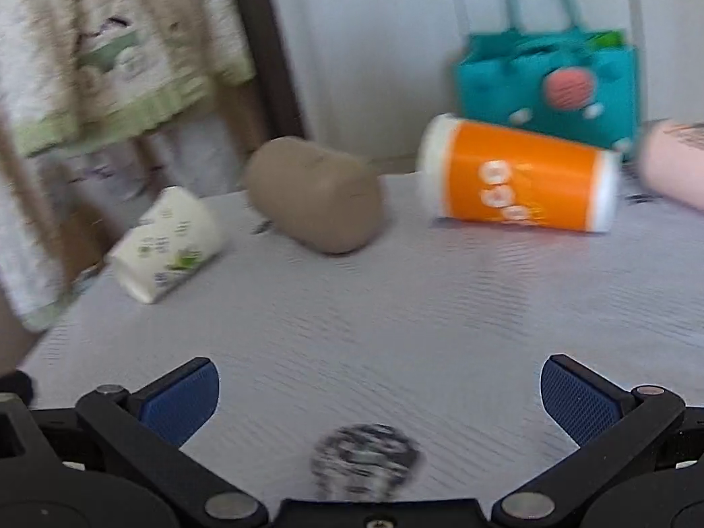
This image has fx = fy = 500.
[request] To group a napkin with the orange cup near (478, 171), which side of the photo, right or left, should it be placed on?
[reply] Right
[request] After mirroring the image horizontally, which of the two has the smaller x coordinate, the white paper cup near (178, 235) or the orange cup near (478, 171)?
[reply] The orange cup
